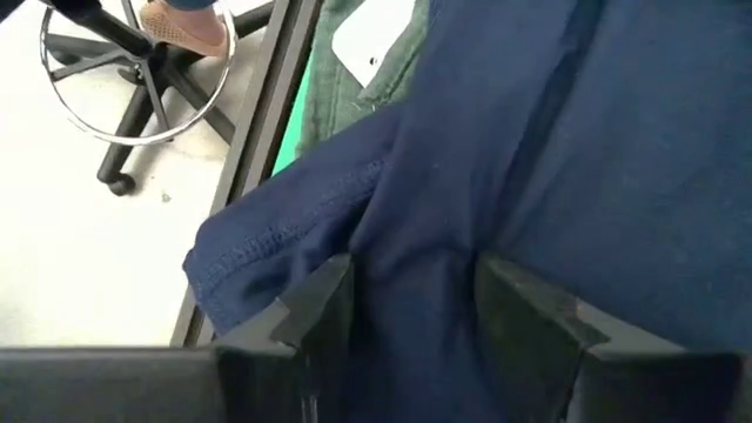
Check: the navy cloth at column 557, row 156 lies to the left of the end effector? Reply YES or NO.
NO

